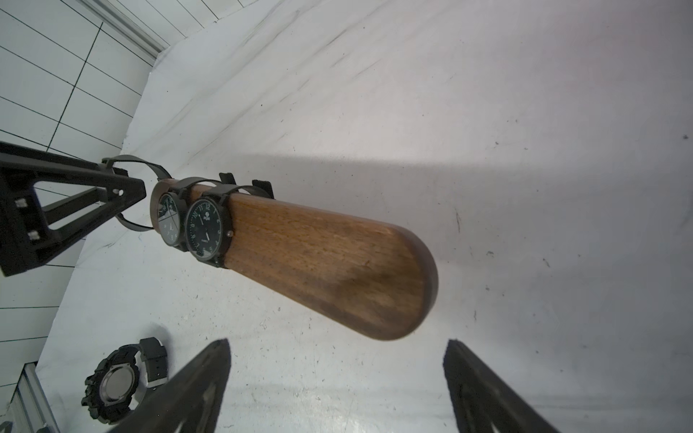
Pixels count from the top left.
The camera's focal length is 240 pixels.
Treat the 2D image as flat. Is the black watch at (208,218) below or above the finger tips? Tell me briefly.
In the 2D image, the black watch at (208,218) is above the finger tips.
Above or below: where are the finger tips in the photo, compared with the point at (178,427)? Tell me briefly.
In the photo, the finger tips are above the point at (178,427).
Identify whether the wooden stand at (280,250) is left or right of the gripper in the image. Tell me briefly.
My answer: left.
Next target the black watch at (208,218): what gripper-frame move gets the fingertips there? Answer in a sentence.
Travel 3.8 inches to the left, 0.2 inches up and 3.9 inches forward.
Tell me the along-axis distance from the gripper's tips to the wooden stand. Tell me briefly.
About 2.8 inches.
